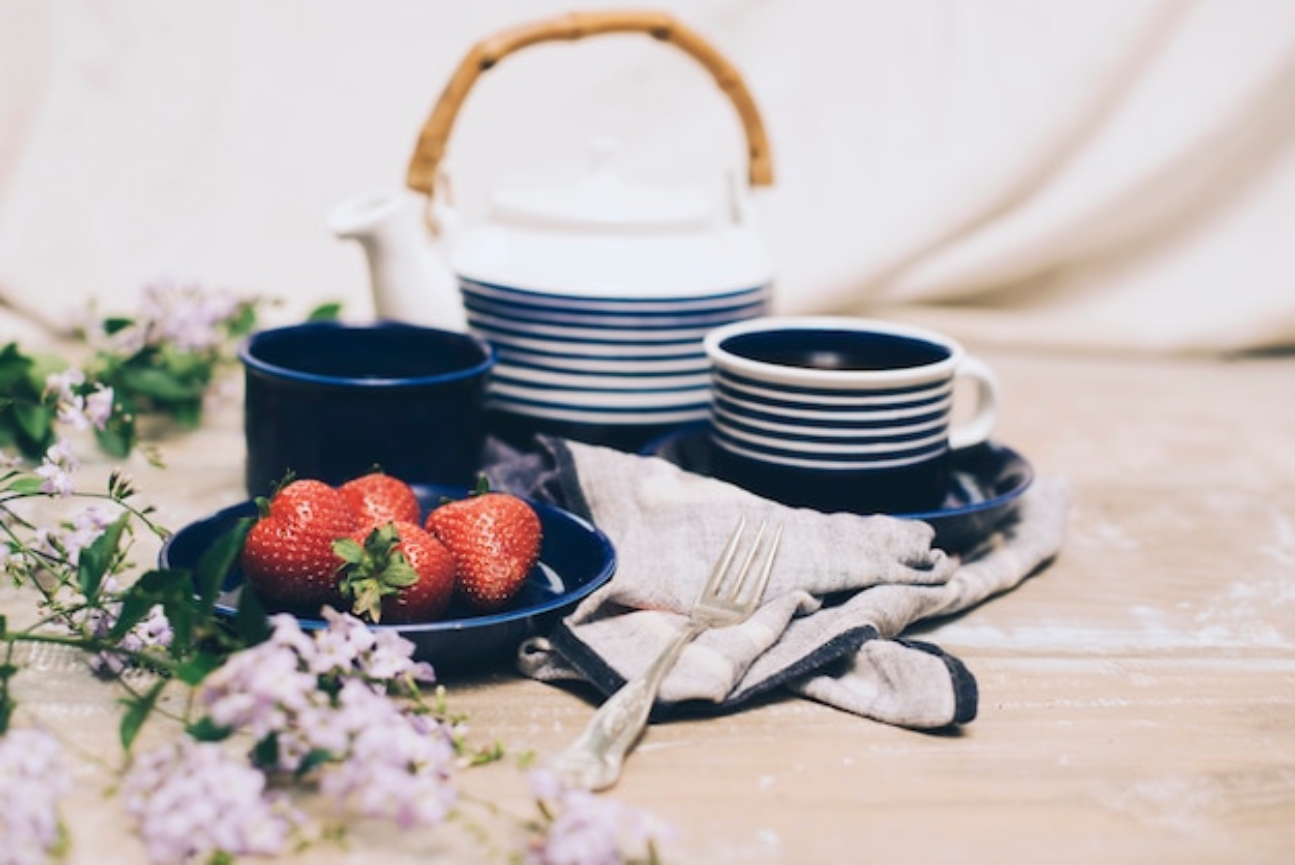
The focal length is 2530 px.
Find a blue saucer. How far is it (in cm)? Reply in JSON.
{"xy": [458, 625], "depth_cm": 83.8}
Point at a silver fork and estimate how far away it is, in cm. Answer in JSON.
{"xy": [644, 688], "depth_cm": 82.8}
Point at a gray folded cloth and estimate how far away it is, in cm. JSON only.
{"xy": [801, 605], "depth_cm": 90.5}
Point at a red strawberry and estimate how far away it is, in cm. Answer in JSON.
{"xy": [296, 547], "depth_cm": 84.9}
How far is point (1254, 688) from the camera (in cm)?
90.2
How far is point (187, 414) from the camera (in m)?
1.18
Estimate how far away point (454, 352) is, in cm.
103.6
